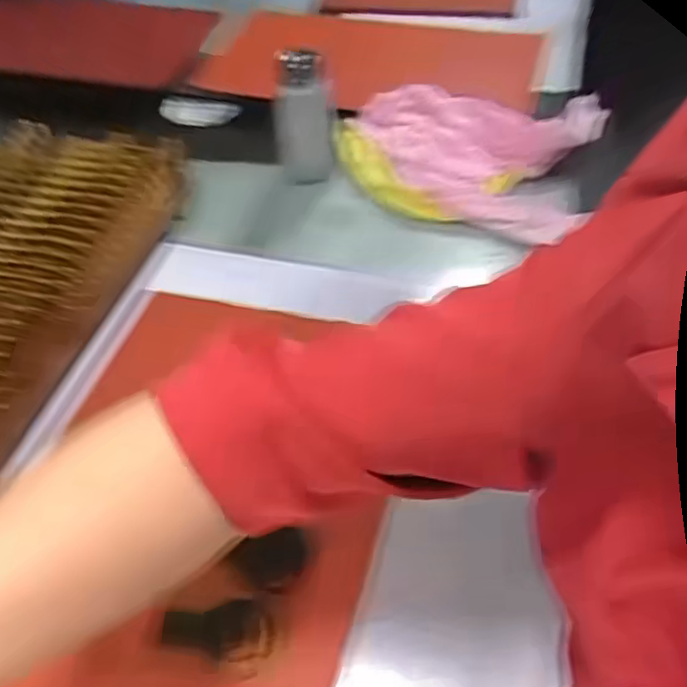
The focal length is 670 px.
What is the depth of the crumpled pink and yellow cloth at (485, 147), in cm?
68.8
